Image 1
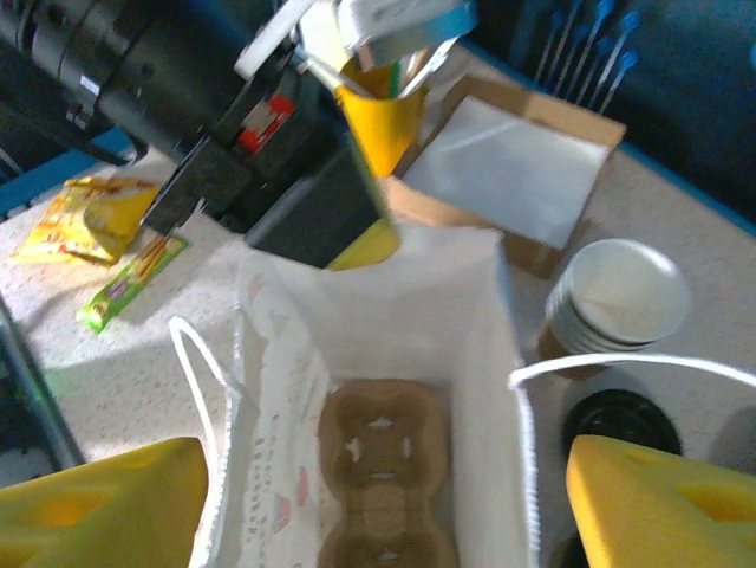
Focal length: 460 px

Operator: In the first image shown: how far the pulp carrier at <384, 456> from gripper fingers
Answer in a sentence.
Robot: Distance from the claw tips to the pulp carrier at <384, 456> is estimated at 0.339 metres.
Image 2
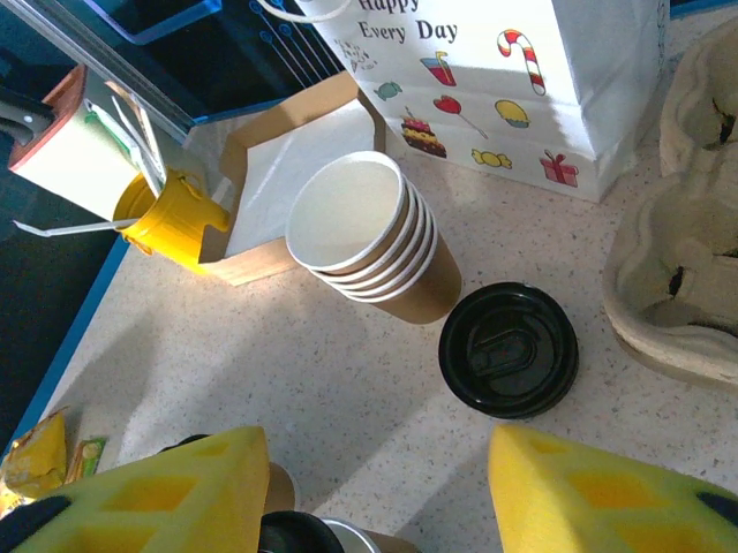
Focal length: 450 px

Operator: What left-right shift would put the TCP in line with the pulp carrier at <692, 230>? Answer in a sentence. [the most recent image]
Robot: Lining my fingers up with the pulp carrier at <692, 230> takes a sideways move of 0.176 metres to the right.
